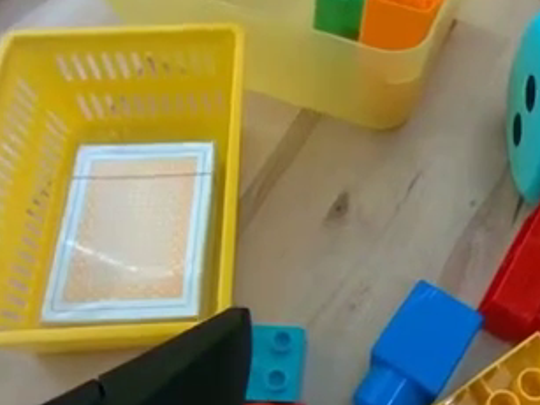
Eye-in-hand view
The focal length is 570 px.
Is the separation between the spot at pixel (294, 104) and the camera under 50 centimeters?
yes
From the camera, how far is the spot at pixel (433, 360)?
21.4 centimeters
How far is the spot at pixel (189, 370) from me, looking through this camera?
8.3 centimeters
